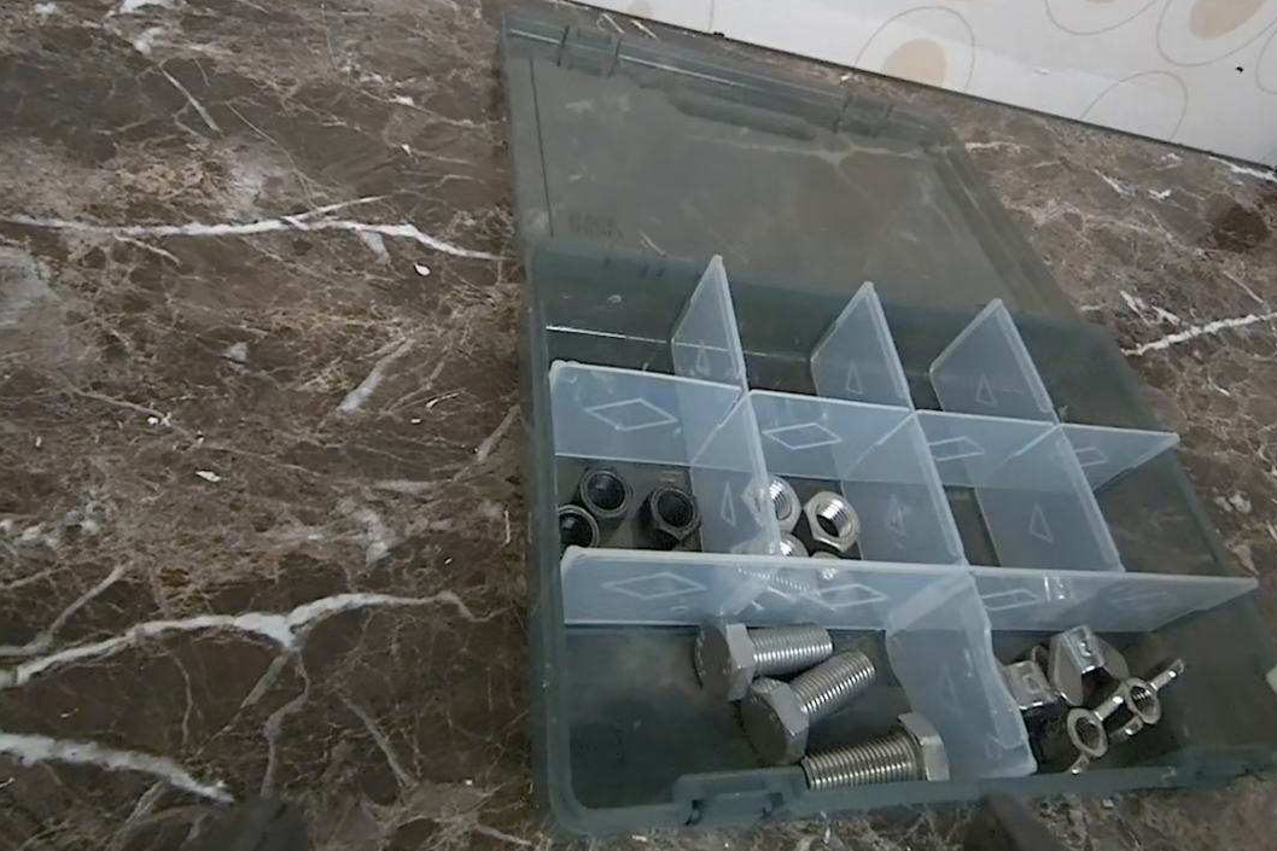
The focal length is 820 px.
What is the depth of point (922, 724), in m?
0.284
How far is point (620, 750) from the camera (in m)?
0.271
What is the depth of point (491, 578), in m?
0.292
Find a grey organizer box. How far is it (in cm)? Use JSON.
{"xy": [640, 398], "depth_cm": 29.6}
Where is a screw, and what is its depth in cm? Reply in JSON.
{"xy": [905, 756], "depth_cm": 27.8}
